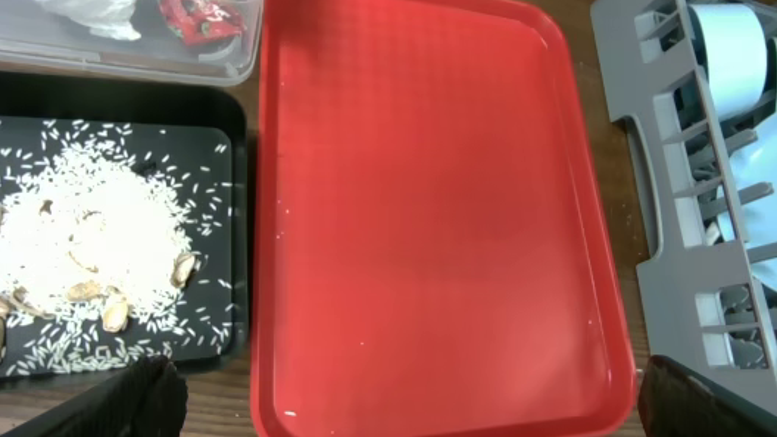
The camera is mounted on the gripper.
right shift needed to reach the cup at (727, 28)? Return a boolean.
True

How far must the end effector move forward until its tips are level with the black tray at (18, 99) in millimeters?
231

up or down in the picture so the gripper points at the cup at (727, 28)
up

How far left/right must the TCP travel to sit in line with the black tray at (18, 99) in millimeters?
left by 252

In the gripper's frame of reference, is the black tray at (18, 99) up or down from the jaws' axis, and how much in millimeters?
up by 4

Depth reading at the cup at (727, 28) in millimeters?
400

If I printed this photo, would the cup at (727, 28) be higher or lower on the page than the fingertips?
Higher

